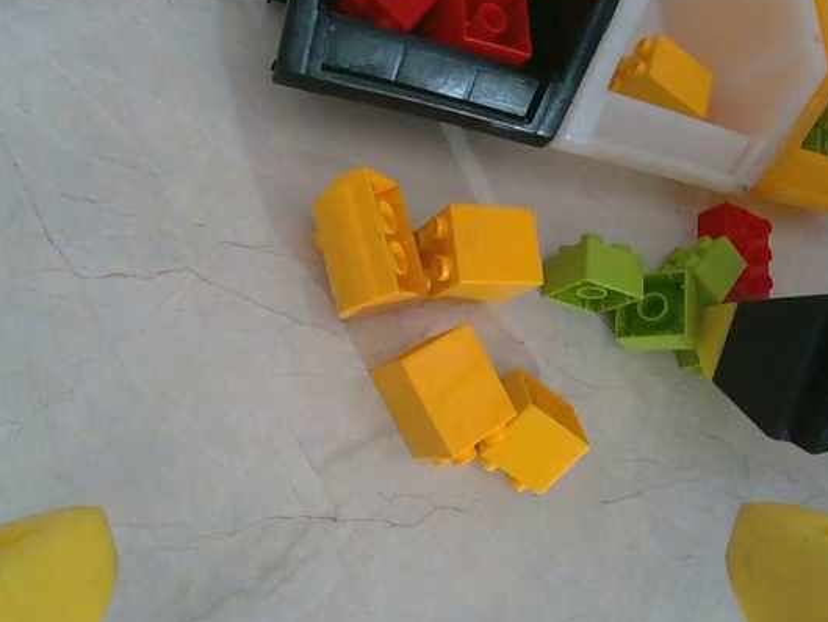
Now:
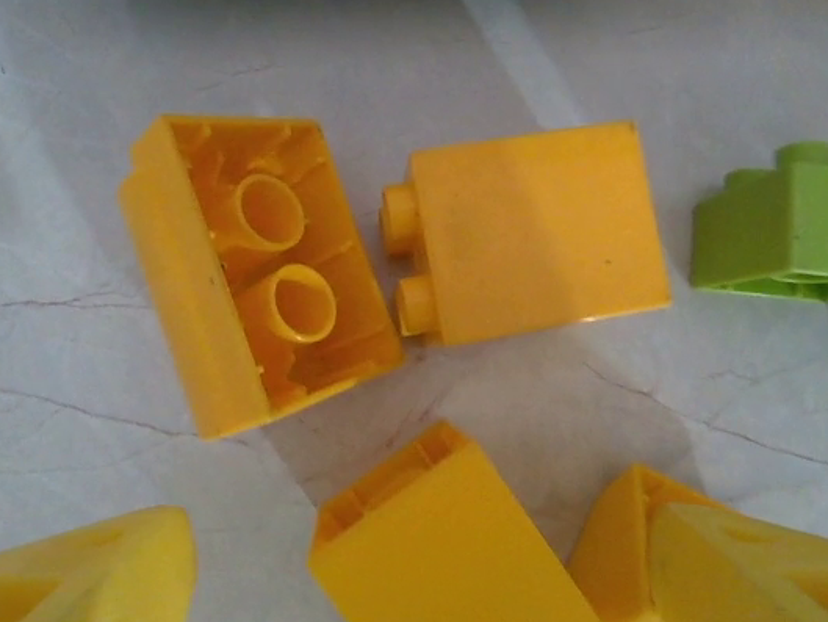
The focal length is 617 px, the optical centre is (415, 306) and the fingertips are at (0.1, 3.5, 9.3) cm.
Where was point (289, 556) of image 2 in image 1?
[353, 393]
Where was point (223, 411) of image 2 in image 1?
[372, 290]
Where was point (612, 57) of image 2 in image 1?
[513, 186]
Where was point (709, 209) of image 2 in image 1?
[550, 261]
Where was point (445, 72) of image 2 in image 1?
[441, 176]
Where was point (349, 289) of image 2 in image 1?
[410, 259]
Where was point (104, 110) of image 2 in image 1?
[282, 158]
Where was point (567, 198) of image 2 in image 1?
[507, 233]
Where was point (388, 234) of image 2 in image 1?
[429, 238]
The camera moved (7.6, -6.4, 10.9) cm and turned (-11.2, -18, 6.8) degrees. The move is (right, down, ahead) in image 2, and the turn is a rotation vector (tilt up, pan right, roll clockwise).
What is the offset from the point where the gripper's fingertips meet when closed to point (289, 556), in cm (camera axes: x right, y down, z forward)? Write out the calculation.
In image 1: (353, 393)
Lens distortion: small
Without the rotation = (353, 393) rotated by (11.2, 18, -6.8) degrees = (553, 267)
Shift in y = 267 - 556 = -289 px
Pixels from centre = 267 - 306 = -39 px
Depth = (focal length · move down - pixels from centre · move ahead) / shift = (617 · (-6.4) - (-39) · 10.9) / (-289) = (-3948.8 - (-425.1)) / (-289) = -3523.7 / (-289) = 12.2 cm
Right of the camera = (x - centre x) · depth / focal length = (289 - 415) · 12.2 / 617 = -2.5 cm
Down from the camera = (y - centre y) · depth / focal length = (556 - 306) · 12.2 / 617 = 4.9 cm
From the fingertips = (right, down, depth) - fingertips = (-2.5, 4.9, 12.2) - (0.1, 3.5, 9.3) = (-2.6, 1.4, 2.9) cm
Is that point where the fingertips would close? no
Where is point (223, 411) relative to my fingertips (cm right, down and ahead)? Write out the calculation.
In image 1: (372, 290)
Lens distortion: small
Without the rotation = (372, 290) rotated by (11.2, 18, -6.8) degrees = (561, 158)
Shift in x = 561 - 223 = 338 px
Pixels from centre = 561 - 415 = 146 px
Depth = (focal length · move right - pixels from centre · move ahead) / shift = (617 · 7.6 - 146 · 10.9) / 338 = (4689.2 - 1591.4) / 338 = 3097.8 / 338 = 9.2 cm
Right of the camera = (x - centre x) · depth / focal length = (223 - 415) · 9.2 / 617 = -2.9 cm
Down from the camera = (y - centre y) · depth / focal length = (411 - 306) · 9.2 / 617 = 1.6 cm
From the fingertips = (right, down, depth) - fingertips = (-2.9, 1.6, 9.2) - (0.1, 3.5, 9.3) = (-3.0, -1.9, -0.1) cm
Is that point where the fingertips would close? no
